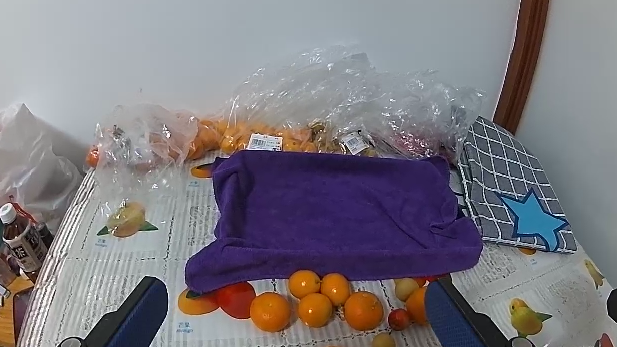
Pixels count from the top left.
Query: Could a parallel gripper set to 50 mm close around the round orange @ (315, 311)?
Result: Yes
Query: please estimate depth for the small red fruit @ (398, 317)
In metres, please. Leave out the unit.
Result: 0.288
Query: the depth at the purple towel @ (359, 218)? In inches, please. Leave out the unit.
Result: 16.8
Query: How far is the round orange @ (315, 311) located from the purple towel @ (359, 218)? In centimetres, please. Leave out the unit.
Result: 17.8
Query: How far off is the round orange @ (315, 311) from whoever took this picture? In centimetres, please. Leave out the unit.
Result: 28.2
